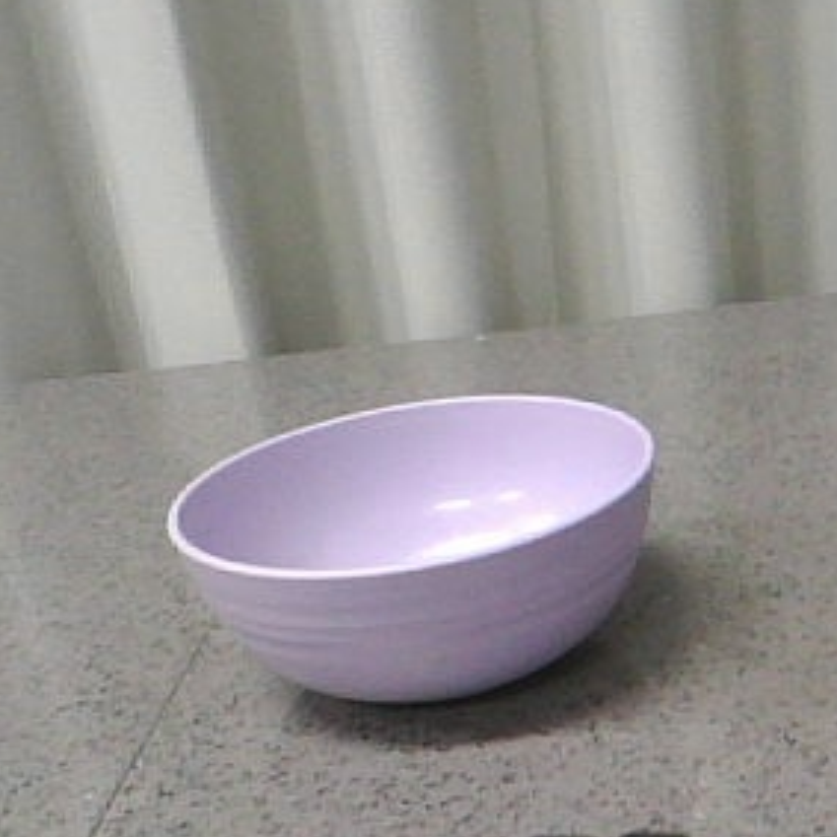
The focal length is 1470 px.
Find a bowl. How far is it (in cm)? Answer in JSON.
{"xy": [483, 504], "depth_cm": 46.3}
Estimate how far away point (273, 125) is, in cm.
76.3
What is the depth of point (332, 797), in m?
0.36
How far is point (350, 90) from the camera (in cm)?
74.7
